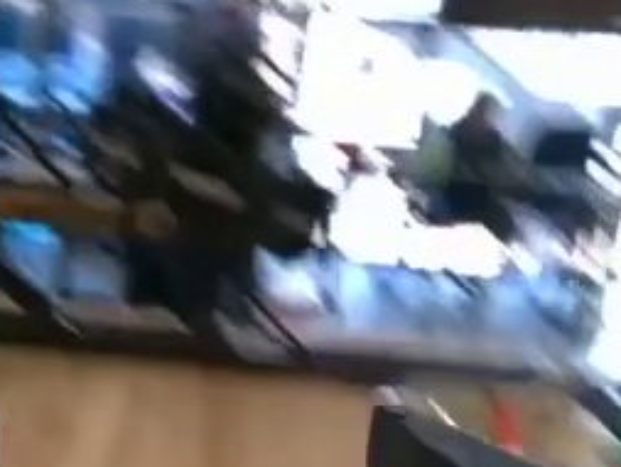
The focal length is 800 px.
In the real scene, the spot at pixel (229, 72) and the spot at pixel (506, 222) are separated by 348.9 cm, point to point.
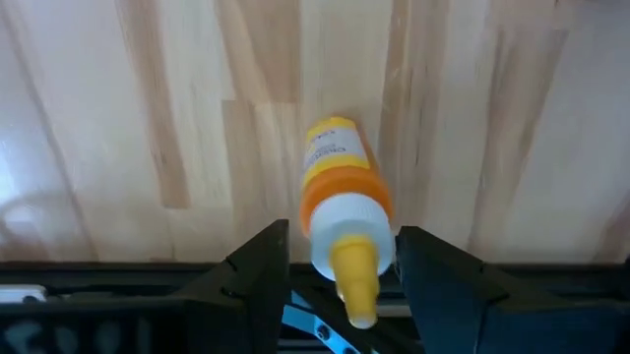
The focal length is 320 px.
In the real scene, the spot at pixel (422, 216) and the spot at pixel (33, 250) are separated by 26.4 cm, point to point.
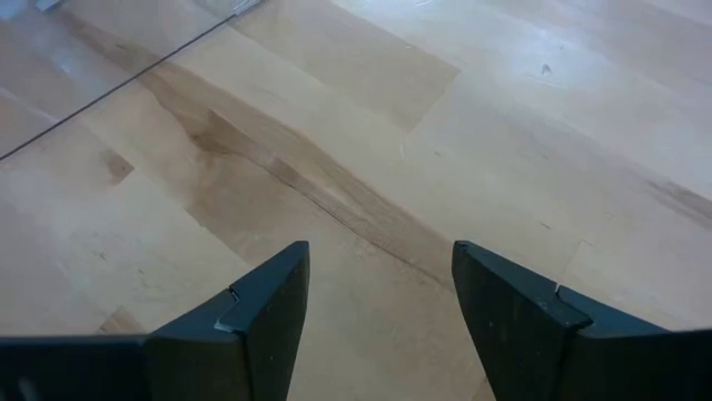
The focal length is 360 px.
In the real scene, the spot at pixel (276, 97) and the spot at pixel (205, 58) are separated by 4.8 cm, point to point.
